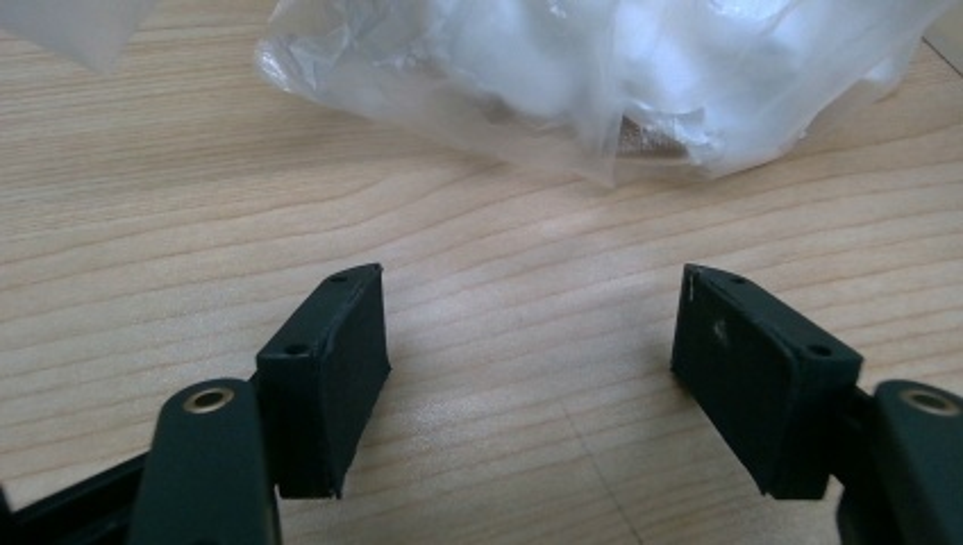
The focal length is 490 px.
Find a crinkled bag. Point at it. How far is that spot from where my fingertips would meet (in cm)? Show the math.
Where the fingertips would meet: pixel (523, 305), depth: about 11.4 cm
Crinkled bag: pixel (614, 89), depth: about 11.0 cm
Ahead = object depth - fingertip depth = 11.0 - 11.4 = -0.4 cm
Right of the fingertips: about 2.0 cm
Down from the fingertips: about -4.8 cm
Total distance = sqrt(ahead^2 + right^2 + down^2) = sqrt((-0.4)^2 + 2.0^2 + (-4.8)^2) = 5.2 cm
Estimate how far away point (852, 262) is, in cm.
12.1
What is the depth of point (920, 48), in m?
0.16
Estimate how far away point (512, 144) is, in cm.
13.0
